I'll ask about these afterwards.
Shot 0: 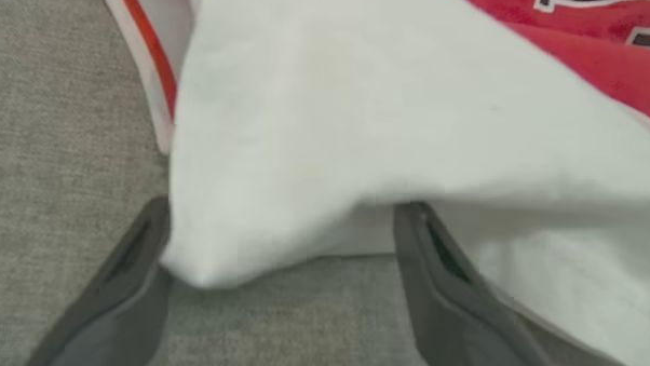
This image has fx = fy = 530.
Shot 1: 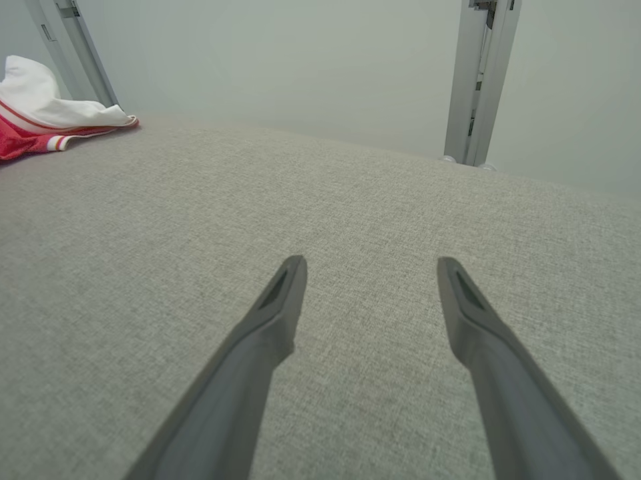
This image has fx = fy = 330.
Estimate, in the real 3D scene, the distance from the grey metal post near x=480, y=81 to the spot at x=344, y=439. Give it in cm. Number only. 54.4
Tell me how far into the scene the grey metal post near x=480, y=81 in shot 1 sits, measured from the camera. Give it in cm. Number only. 48.5
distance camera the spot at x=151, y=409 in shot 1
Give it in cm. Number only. 13.5
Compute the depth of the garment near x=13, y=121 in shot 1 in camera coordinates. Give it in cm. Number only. 36.3
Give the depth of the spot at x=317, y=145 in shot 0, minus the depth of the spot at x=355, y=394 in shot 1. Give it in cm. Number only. -3.0
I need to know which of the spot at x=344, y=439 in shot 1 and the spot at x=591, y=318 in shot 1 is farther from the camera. spot at x=591, y=318 in shot 1
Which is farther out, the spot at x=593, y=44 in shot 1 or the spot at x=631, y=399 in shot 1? spot at x=593, y=44 in shot 1
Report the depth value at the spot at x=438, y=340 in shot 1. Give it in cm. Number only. 13.9
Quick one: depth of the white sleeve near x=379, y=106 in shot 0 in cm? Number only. 10.2
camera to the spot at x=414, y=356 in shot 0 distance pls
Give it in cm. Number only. 11.3
